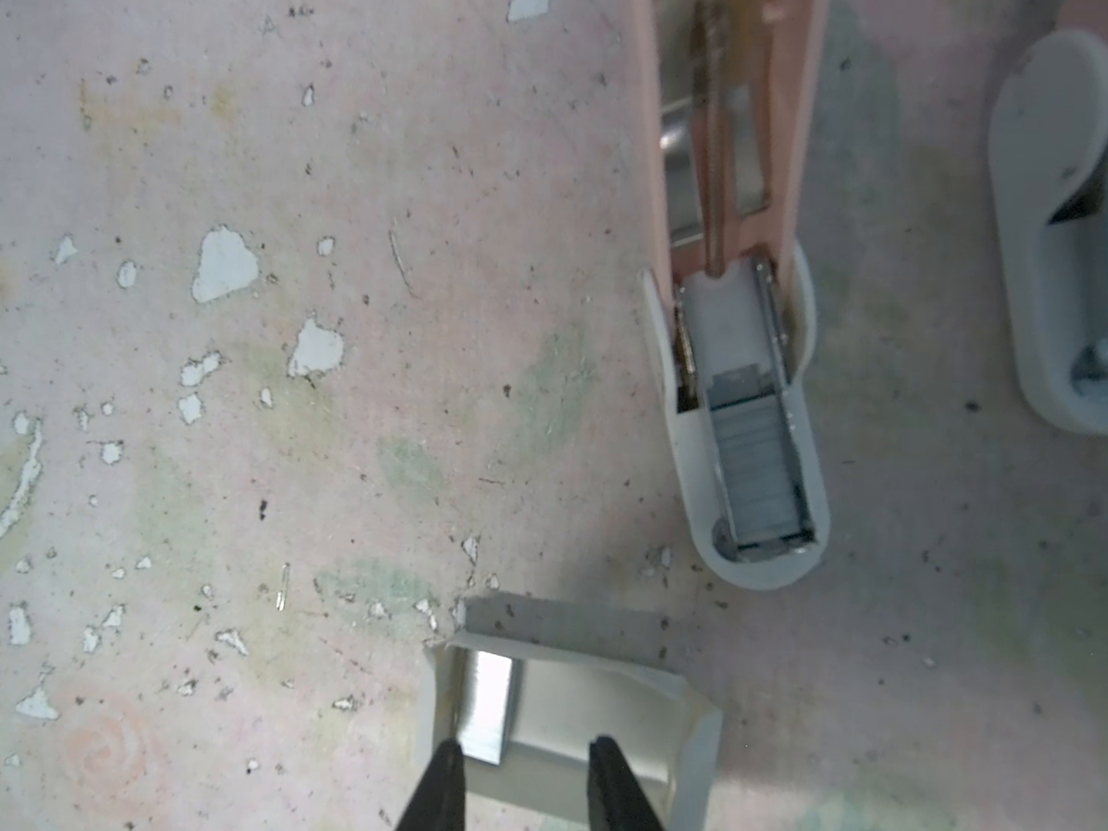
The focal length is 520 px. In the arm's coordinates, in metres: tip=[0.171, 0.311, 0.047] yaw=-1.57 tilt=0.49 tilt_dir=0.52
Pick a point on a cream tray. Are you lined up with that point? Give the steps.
Cream tray: at (594, 710)
Spot straight below the gripper: (549, 684)
Gap right in the image ≈ 0.011 m
Gap up in the image ≈ -0.005 m
Image right, in the arm's axes = (cos(yaw), sin(yaw)) = (cos(-1.57), sin(-1.57)) = (0.001, -1.000)
Image up, in the arm's axes = (-sin(yaw), cos(yaw)) = (1.000, 0.001)
Move = gap right × image right + gap up × image up = 0.011 × (0.001, -1.000) + (-0.005) × (1.000, 0.001) = (-0.005, -0.011) m
Target = tip + move = (0.171, 0.311) + (-0.005, -0.011) = (0.166, 0.300) m
Distance to move = √((-0.005)² + (-0.011)²) = 0.012 m
Lined up (within 0.02 m)? 0.012 < 0.02, so yes
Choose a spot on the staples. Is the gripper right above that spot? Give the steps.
Staples: at (487, 707)
Spot straight below the gripper: (549, 684)
Gap right in the image ≈ -0.015 m
Gap up in the image ≈ -0.006 m
Image right, in the arm's axes = (cos(yaw), sin(yaw)) = (cos(-1.57), sin(-1.57)) = (0.001, -1.000)
Image up, in the arm's axes = (-sin(yaw), cos(yaw)) = (1.000, 0.001)
Move = gap right × image right + gap up × image up = -0.015 × (0.001, -1.000) + (-0.006) × (1.000, 0.001) = (-0.006, 0.015) m
Target = tip + move = (0.171, 0.311) + (-0.006, 0.015) = (0.165, 0.326) m
Distance to move = √((-0.006)² + 0.015²) = 0.016 m
Lined up (within 0.02 m)? 0.016 < 0.02, so yes
